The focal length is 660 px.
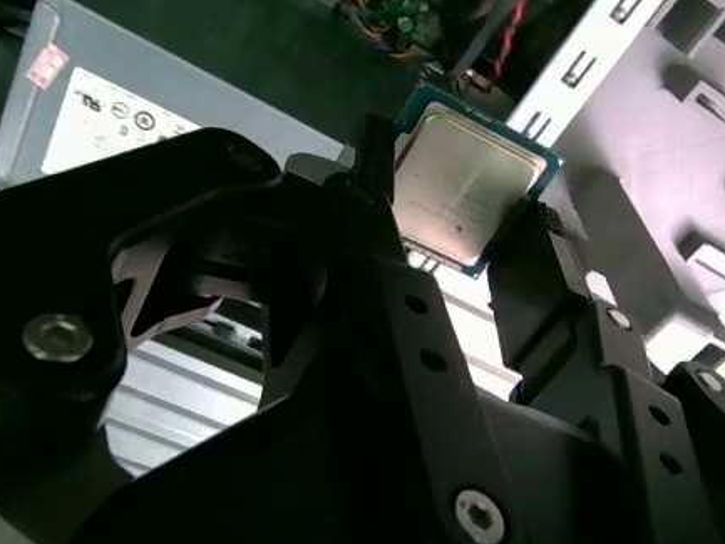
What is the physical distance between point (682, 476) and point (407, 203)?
83 millimetres

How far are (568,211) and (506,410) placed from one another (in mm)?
339

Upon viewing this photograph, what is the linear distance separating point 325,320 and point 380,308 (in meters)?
0.013

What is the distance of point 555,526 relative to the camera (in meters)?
0.074

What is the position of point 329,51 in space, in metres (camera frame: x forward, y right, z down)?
(0.292, -0.015, -0.099)

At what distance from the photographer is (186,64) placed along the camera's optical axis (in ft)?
0.684

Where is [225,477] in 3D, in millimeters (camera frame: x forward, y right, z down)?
(66, -13, 20)

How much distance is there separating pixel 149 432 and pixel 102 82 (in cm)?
38.8

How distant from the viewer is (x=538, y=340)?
131 mm

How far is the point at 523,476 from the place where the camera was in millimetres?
79

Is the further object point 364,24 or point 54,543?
point 364,24

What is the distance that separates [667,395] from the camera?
97 mm

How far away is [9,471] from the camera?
0.065 m

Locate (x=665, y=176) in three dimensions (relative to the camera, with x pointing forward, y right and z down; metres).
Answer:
(0.387, 0.184, -0.058)

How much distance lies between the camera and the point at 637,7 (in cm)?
17.6

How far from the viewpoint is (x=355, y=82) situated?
277 millimetres

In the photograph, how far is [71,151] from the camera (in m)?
0.228

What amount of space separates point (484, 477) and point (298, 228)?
0.177ft

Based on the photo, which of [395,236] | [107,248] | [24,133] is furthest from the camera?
[24,133]

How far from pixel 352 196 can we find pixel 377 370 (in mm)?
41

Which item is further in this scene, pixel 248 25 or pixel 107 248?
pixel 248 25

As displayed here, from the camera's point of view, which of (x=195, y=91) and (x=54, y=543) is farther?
(x=195, y=91)

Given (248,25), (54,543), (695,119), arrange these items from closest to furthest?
1. (54,543)
2. (248,25)
3. (695,119)
